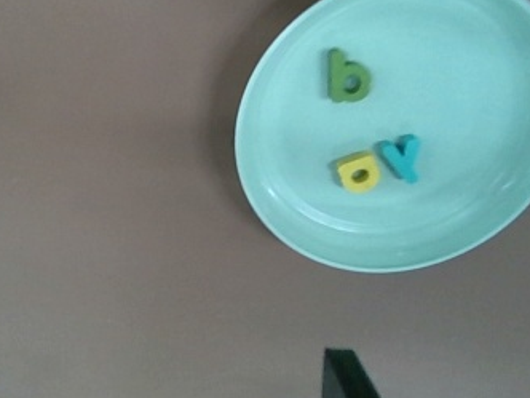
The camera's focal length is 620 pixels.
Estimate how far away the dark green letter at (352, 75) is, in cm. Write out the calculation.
True size ≈ 2.5 cm
Endpoints: (328, 75), (369, 75)
Size in pixels = 369 - 328 = 41 px
Distance from the camera = focal length * true size / size in pixels = 620 * 2.5 / 41 = 37.8 cm
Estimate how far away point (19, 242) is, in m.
0.429
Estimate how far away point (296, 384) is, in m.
0.488
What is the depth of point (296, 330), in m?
0.464
